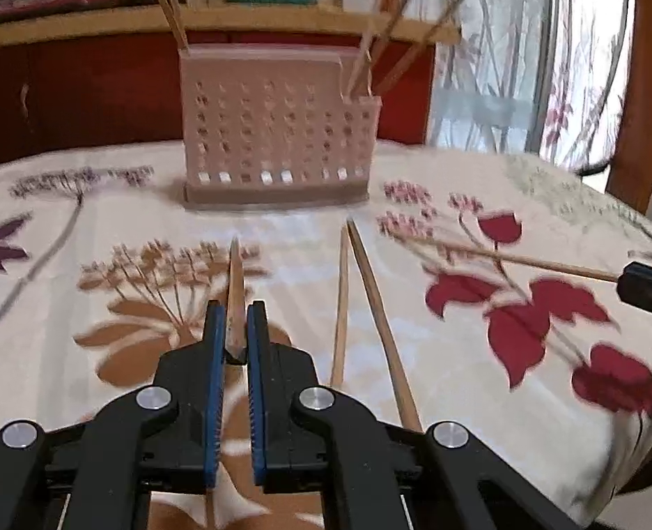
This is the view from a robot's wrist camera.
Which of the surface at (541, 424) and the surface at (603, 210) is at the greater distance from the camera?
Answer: surface at (603, 210)
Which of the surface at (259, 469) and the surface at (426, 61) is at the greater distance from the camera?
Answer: surface at (426, 61)
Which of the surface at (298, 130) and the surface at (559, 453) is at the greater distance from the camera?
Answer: surface at (298, 130)
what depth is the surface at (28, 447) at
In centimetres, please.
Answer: 5.8
